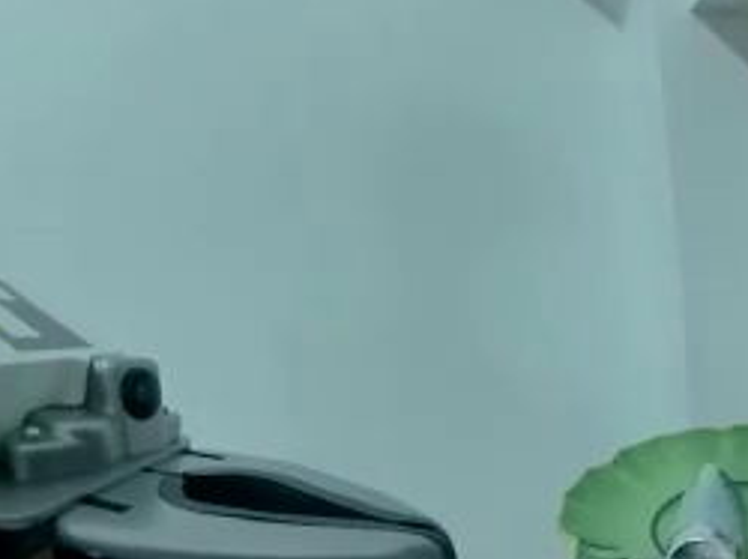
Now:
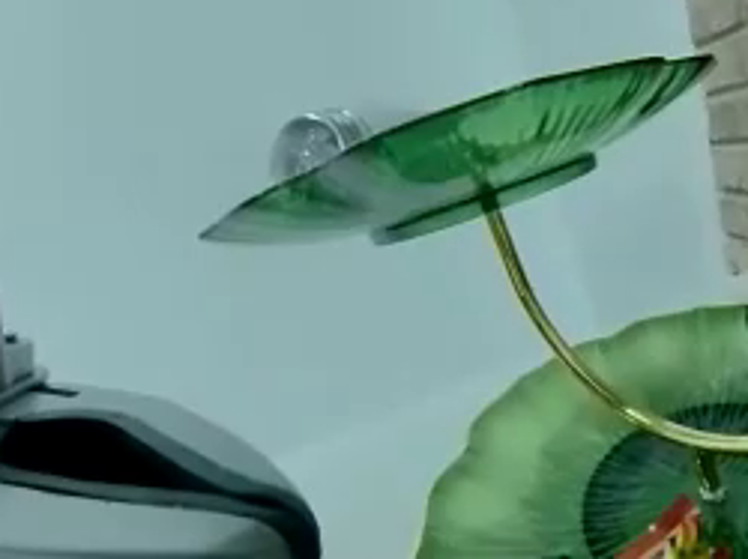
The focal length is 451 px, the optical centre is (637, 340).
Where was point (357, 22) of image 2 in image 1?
[533, 230]
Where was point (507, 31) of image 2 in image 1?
[667, 275]
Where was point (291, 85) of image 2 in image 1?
[464, 270]
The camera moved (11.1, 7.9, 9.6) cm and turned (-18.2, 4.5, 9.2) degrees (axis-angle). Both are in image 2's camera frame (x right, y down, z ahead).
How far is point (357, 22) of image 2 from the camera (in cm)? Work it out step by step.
Same point in image 1: (533, 230)
Lens distortion: too large to triangulate
Depth ≈ 43.4 cm
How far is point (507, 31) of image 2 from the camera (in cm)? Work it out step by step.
Same point in image 1: (667, 275)
Lens distortion: too large to triangulate
Depth ≈ 43.5 cm
